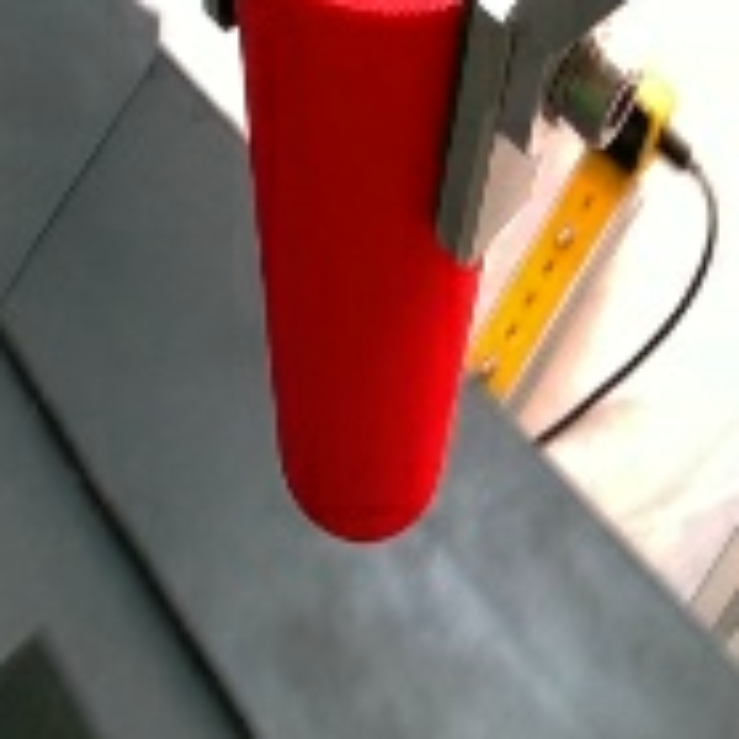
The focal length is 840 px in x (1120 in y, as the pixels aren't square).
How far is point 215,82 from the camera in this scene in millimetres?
721

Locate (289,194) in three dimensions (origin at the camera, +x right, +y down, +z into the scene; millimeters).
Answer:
(-13, -22, 138)

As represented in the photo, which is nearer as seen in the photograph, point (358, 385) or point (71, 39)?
point (358, 385)

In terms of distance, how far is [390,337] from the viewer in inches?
6.12

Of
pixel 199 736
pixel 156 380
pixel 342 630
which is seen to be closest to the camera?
pixel 199 736

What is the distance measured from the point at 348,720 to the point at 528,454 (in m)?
0.157

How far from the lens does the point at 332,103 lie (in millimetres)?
120

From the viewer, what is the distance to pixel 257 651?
40.0cm

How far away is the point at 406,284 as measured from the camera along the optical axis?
14.6cm

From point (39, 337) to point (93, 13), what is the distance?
0.620ft

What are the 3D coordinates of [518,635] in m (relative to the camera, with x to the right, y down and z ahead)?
(0.072, 0.096, 0.425)

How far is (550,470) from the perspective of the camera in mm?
478

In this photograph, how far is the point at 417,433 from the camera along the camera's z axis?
18.3 cm

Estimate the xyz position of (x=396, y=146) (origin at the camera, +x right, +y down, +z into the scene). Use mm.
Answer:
(4, -25, 124)

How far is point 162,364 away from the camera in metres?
0.471

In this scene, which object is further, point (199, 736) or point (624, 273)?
point (624, 273)

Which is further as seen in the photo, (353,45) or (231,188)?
(231,188)

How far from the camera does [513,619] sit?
42.9 cm

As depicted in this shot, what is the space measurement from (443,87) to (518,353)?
44.1 centimetres

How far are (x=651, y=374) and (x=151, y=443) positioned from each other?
32.5cm

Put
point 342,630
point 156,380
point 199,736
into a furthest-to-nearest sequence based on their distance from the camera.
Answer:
point 156,380, point 342,630, point 199,736

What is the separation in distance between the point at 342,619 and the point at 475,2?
13.12 inches

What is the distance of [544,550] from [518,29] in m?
0.368
